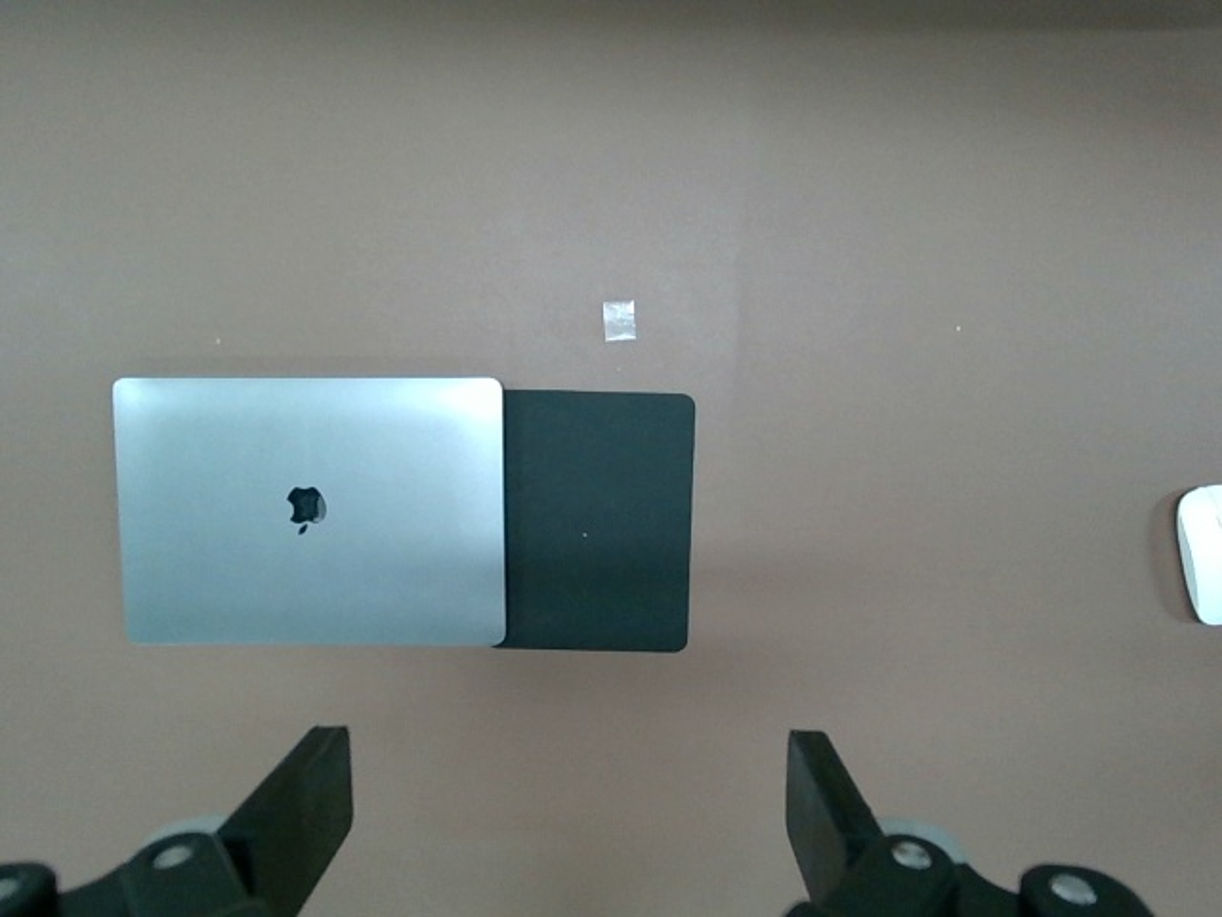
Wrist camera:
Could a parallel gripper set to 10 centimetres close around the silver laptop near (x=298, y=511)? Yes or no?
No.
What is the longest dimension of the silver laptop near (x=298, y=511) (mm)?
304 millimetres.
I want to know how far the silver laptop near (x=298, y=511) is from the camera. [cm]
57.6 centimetres.
